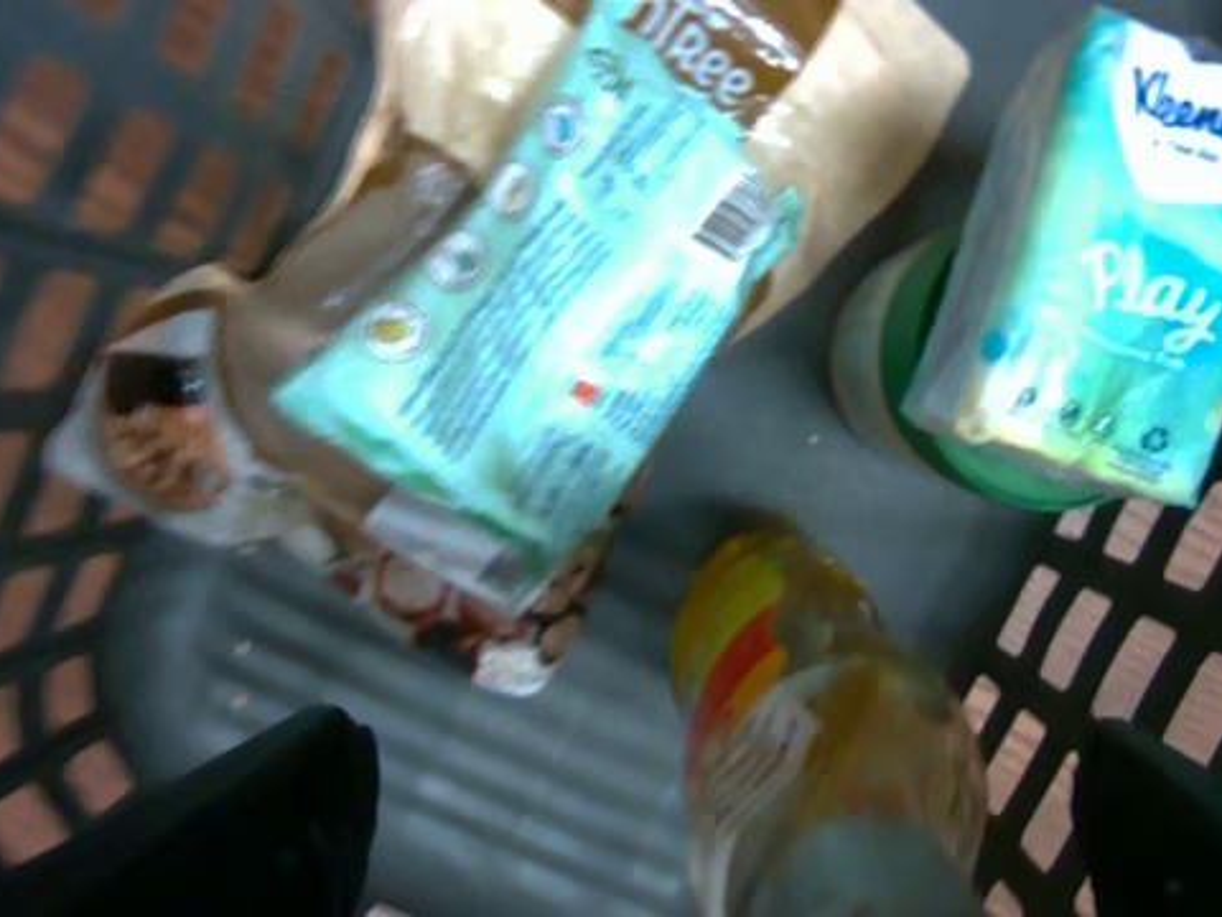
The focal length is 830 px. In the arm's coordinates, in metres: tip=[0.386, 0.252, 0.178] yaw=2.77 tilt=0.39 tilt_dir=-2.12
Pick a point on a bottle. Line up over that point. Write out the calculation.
Bottle: pixel (836, 780)
Spot straight below the gripper: (677, 533)
Gap right in the picture ≈ 0.020 m
Gap up in the picture ≈ -0.013 m
Picture right, in the arm's axes = (cos(yaw), sin(yaw)) = (cos(2.77), sin(2.77)) = (-0.932, 0.363)
Picture up, in the arm's axes = (-sin(yaw), cos(yaw)) = (-0.363, -0.932)
Move = gap right × picture right + gap up × picture up = 0.020 × (-0.932, 0.363) + (-0.013) × (-0.363, -0.932) = (-0.014, 0.019) m
Target = tip + move = (0.386, 0.252) + (-0.014, 0.019) = (0.372, 0.271) m
Distance to move = √((-0.014)² + 0.019²) = 0.024 m
Lined up before the move (within 0.02 m)? 0.024 ≥ 0.02, so no
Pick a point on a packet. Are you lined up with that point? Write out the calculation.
Packet: pixel (497, 385)
Spot straight below the gripper: (677, 533)
Gap right in the picture ≈ -0.040 m
Gap up in the picture ≈ 0.043 m
Picture right, in the arm's axes = (cos(yaw), sin(yaw)) = (cos(2.77), sin(2.77)) = (-0.932, 0.363)
Picture up, in the arm's axes = (-sin(yaw), cos(yaw)) = (-0.363, -0.932)
Move = gap right × picture right + gap up × picture up = -0.040 × (-0.932, 0.363) + 0.043 × (-0.363, -0.932) = (0.022, -0.055) m
Target = tip + move = (0.386, 0.252) + (0.022, -0.055) = (0.408, 0.197) m
Distance to move = √(0.022² + (-0.055)²) = 0.059 m
Lined up (within 0.02 m)? 0.059 ≥ 0.02, so no
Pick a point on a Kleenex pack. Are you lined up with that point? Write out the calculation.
Kleenex pack: pixel (1159, 151)
Spot straight below the gripper: (677, 533)
Gap right in the picture ≈ 0.077 m
Gap up in the picture ≈ 0.083 m
Picture right, in the arm's axes = (cos(yaw), sin(yaw)) = (cos(2.77), sin(2.77)) = (-0.932, 0.363)
Picture up, in the arm's axes = (-sin(yaw), cos(yaw)) = (-0.363, -0.932)
Move = gap right × picture right + gap up × picture up = 0.077 × (-0.932, 0.363) + 0.083 × (-0.363, -0.932) = (-0.102, -0.049) m
Target = tip + move = (0.386, 0.252) + (-0.102, -0.049) = (0.284, 0.203) m
Distance to move = √((-0.102)² + (-0.049)²) = 0.113 m
Lined up (within 0.02 m)? 0.113 ≥ 0.02, so no
